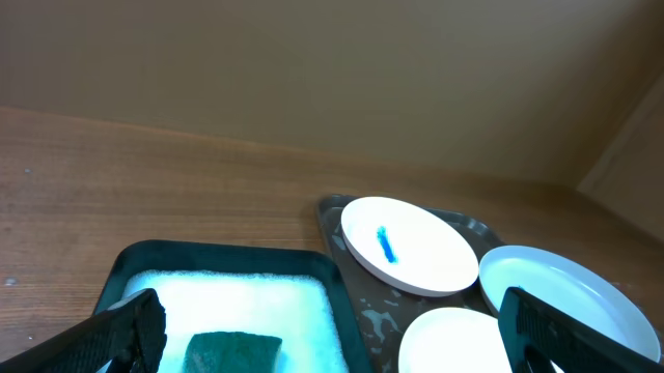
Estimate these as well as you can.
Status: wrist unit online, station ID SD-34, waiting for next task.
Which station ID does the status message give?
The station ID is SD-34.
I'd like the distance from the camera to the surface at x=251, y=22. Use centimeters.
Around 50 cm
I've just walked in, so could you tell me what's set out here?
White dishes sit on a dark tray to the right, and one of them has a blue mark on it. To the left is a dark-rimmed tub with a pale, bluish-white inside and a dark green, squarish item in it. Black gripper fingers reach in from the bottom of the view.
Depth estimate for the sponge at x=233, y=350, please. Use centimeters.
Around 23 cm
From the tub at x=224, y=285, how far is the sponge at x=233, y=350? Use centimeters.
Around 9 cm
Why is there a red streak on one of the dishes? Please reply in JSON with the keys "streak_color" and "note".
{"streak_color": "blue", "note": "The streak is blue, not red, and the photo doesn't show why it is there."}
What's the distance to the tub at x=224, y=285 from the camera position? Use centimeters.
Around 31 cm
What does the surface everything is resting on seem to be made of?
It seems to be made of brown wood, or something with a wood-grain finish.
